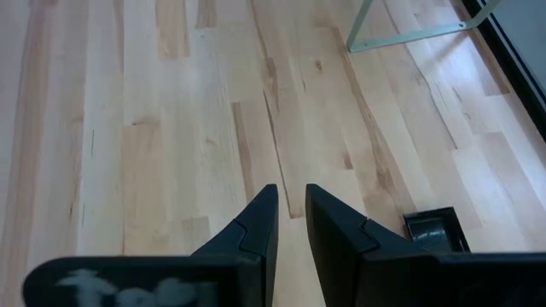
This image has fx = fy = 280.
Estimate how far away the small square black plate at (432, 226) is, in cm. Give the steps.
True size ≈ 5.7 cm
Edge pixels: (410, 237), (461, 229)
Size in pixels = sqrt((461 - 410)^2 + (237 - 229)^2) = 52 px
Distance from the camera = focal length * true size / size in pixels = 280 * 5.7 / 52 = 30.7 cm
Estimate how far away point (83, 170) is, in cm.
30.6
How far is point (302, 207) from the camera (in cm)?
31.0
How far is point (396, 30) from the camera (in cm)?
42.1
